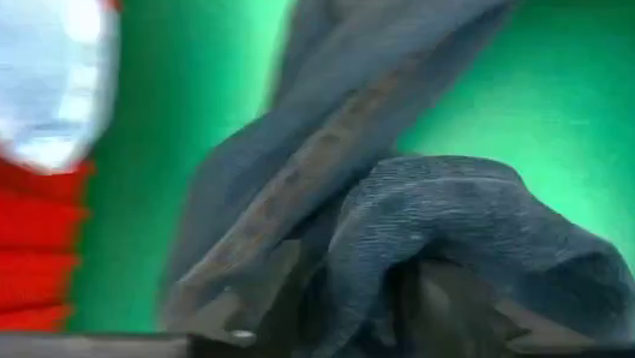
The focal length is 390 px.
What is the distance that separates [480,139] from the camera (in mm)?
257

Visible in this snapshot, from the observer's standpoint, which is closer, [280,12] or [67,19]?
[67,19]

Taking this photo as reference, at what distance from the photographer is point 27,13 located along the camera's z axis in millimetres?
146

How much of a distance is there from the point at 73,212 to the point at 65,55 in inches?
5.26

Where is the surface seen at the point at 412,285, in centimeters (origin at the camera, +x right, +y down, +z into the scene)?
(2.3, 2.6, 9.5)

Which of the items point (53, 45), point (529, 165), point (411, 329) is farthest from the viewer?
point (529, 165)

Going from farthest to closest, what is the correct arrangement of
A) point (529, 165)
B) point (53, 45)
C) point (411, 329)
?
point (529, 165) → point (53, 45) → point (411, 329)

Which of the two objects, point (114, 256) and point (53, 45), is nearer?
point (53, 45)

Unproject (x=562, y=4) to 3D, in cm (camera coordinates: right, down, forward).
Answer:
(16.6, -11.8, 27.1)

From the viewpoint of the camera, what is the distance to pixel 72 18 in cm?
16.5

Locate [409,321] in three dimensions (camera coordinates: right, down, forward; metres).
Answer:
(0.023, 0.036, 0.098)

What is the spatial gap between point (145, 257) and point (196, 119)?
10.3 cm

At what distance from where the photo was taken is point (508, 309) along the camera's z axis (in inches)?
2.68

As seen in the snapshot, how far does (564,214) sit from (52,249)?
1.054ft

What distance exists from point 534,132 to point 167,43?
0.268 metres

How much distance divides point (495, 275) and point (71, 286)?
272 mm

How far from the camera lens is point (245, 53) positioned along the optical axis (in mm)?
287

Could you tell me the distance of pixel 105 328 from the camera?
25.2 cm

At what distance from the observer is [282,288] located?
7.7 cm

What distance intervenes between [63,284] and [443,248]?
25.9cm

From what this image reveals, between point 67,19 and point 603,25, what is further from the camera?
point 603,25

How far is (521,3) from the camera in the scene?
10.66 inches

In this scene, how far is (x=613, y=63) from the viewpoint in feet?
0.855
